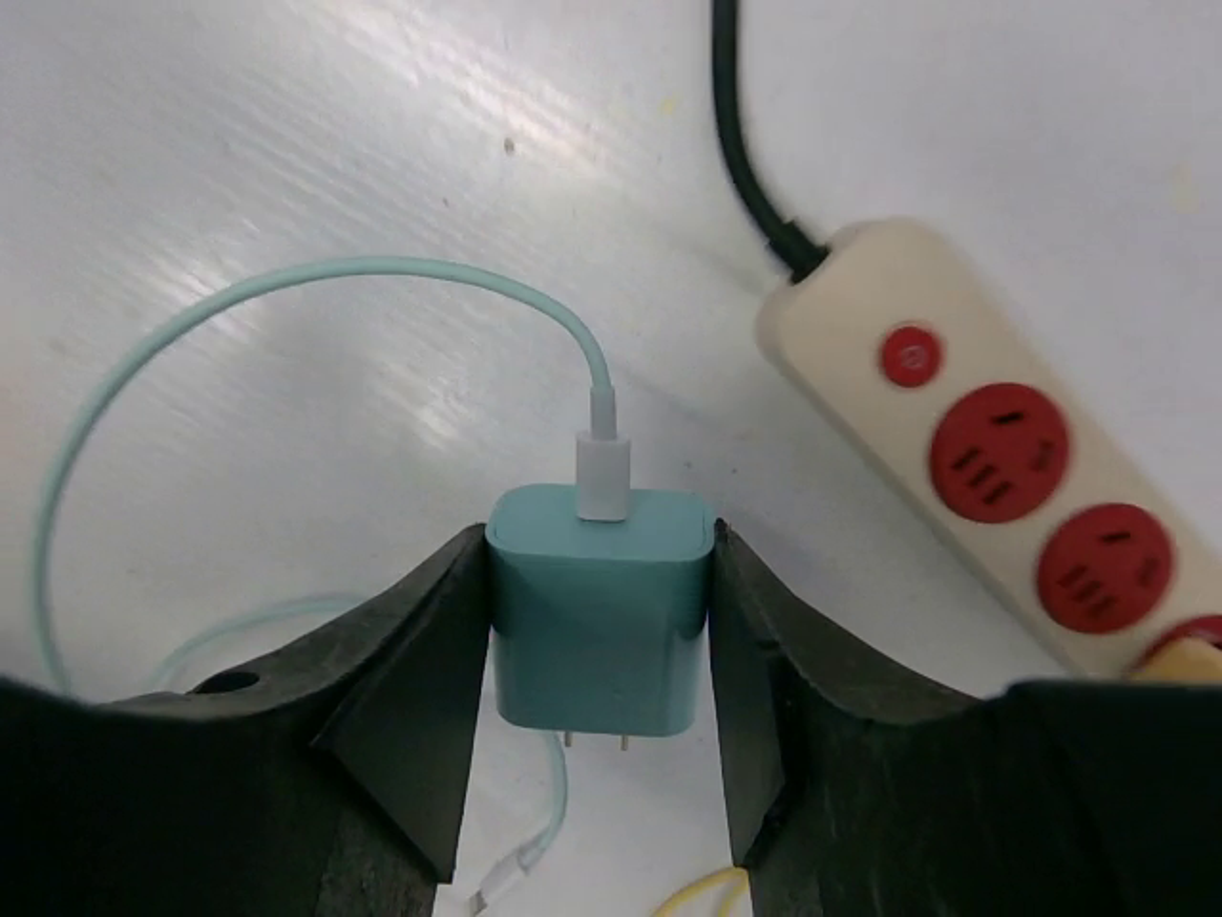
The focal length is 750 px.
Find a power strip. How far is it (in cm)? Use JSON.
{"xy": [993, 469], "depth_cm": 18.8}
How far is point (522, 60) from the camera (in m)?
0.194
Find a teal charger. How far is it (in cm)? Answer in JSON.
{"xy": [600, 639], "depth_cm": 13.8}
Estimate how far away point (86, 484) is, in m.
0.221
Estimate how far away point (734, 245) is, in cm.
20.5
